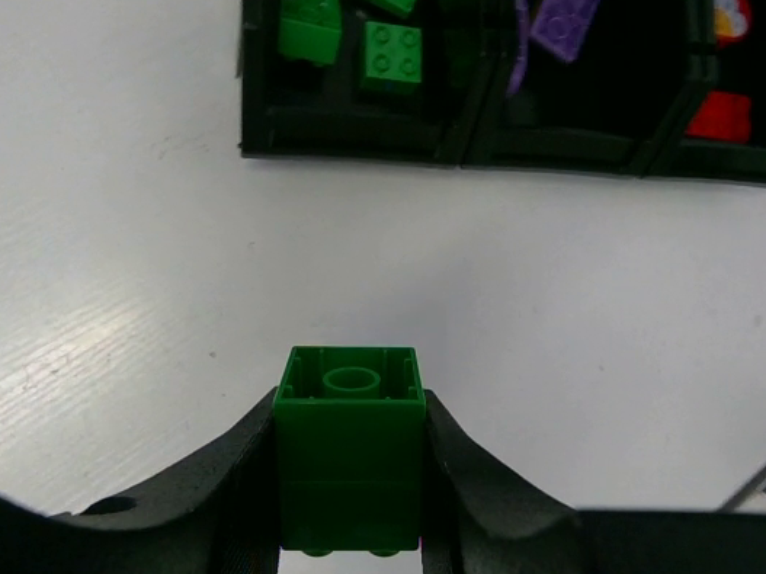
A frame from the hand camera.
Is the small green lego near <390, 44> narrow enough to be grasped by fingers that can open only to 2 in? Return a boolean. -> true
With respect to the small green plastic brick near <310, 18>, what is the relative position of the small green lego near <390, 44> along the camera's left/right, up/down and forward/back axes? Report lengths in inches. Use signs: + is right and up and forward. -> [1.7, -0.2, 0.8]
